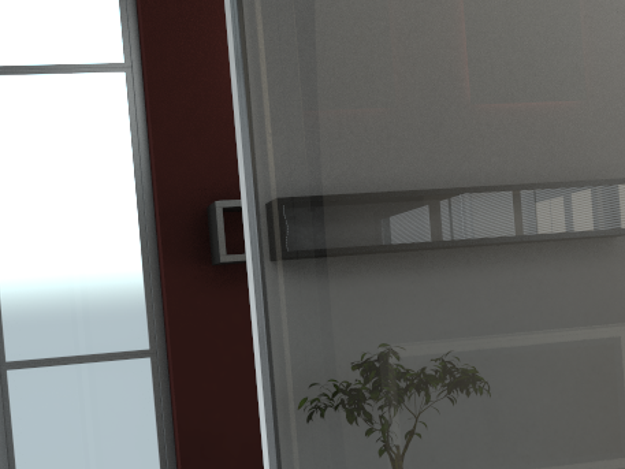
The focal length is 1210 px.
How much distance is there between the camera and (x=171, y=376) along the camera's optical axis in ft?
20.6

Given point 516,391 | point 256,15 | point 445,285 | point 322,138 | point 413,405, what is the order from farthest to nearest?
point 256,15 → point 322,138 → point 413,405 → point 445,285 → point 516,391

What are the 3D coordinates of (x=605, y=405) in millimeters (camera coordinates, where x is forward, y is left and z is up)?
(772, -190, -110)

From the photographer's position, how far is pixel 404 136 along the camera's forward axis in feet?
3.81

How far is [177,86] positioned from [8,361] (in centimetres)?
165

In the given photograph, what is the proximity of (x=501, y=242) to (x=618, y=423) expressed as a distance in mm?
217

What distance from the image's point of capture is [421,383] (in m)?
1.15

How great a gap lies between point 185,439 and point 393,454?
5059mm

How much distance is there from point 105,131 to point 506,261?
18.6 ft

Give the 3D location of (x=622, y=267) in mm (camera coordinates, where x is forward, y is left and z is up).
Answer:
(740, -191, -20)

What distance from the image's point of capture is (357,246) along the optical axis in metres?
1.35

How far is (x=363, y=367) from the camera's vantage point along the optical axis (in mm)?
1362

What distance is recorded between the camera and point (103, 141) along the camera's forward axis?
6.44 m

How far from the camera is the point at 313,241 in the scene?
1560 mm

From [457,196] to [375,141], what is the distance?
248 mm

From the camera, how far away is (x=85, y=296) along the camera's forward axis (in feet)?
20.9

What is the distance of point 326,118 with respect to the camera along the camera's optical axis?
145 cm

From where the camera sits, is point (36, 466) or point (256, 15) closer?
point (256, 15)

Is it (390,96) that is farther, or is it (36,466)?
(36,466)

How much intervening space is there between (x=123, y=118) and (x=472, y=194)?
5.63 metres

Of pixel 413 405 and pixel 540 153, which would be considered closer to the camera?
pixel 540 153

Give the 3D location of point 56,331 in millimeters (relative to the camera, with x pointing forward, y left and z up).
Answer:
(6313, 1319, -504)

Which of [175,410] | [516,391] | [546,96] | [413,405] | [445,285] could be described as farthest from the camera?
[175,410]
